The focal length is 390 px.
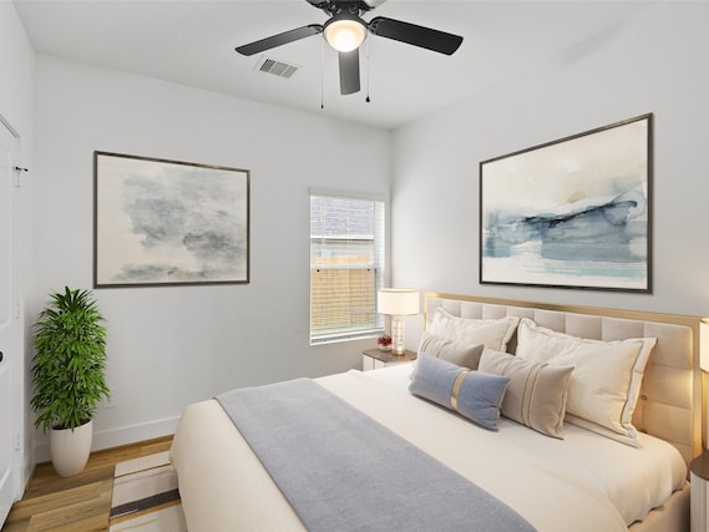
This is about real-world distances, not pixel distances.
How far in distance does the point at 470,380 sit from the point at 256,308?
2077 mm

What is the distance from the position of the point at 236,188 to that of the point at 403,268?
1852mm

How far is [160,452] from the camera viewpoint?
2905mm

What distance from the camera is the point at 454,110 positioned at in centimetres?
353

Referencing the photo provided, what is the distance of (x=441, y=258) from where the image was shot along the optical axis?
12.0ft

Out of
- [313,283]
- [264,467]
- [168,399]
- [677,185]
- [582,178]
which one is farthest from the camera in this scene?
[313,283]

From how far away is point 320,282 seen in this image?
394 centimetres

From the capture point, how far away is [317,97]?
342 centimetres

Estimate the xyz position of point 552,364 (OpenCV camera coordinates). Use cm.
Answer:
(109, 54, 219)

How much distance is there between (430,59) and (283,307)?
7.84 feet

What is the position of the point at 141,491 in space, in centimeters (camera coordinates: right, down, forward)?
(-133, 141, 241)

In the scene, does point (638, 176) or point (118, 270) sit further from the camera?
point (118, 270)

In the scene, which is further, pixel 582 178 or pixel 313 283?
pixel 313 283

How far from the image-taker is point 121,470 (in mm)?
2651

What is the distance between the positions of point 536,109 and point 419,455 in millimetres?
2503

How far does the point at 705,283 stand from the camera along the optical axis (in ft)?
6.65

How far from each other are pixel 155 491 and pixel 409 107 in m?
3.58

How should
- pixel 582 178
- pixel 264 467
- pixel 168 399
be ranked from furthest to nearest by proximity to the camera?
pixel 168 399 > pixel 582 178 > pixel 264 467

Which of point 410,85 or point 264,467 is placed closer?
point 264,467

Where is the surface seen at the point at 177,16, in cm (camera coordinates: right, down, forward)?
(-104, -147, 228)

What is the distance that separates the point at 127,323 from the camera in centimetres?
301

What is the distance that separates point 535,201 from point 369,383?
69.6 inches

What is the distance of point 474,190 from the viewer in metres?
3.36
